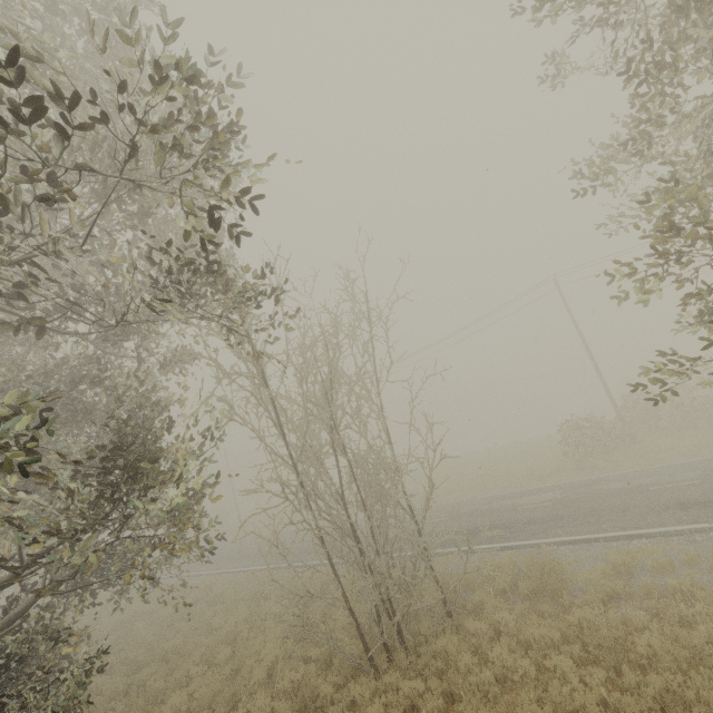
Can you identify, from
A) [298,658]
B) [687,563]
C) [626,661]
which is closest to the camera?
[626,661]

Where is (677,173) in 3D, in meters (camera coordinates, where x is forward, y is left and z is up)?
(6.38, -5.75, 3.28)

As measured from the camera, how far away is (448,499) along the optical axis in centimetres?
2264

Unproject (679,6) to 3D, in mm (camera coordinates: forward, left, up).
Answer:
(4402, -3983, 4327)

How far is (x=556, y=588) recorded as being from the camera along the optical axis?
9.08m

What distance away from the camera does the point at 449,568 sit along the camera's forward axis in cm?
1284

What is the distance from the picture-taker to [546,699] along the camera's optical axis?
6.12 meters

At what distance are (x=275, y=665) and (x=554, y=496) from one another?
1306cm

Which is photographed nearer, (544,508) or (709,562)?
(709,562)

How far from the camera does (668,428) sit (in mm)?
20328

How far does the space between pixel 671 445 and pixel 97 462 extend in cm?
2483

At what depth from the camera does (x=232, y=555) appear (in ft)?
84.7

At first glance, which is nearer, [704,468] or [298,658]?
[298,658]

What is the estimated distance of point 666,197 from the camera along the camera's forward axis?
4.69m

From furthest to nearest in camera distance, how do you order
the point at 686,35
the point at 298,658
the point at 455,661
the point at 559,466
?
1. the point at 559,466
2. the point at 298,658
3. the point at 455,661
4. the point at 686,35

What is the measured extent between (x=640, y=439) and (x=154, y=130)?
1103 inches

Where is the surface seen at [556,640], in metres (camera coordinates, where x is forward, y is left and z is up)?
(7.23, -4.06, -5.75)

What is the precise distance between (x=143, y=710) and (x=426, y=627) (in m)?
7.79

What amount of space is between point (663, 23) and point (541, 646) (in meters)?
11.1

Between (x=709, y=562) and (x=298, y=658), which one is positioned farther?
(x=298, y=658)

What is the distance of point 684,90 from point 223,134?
6.24 metres
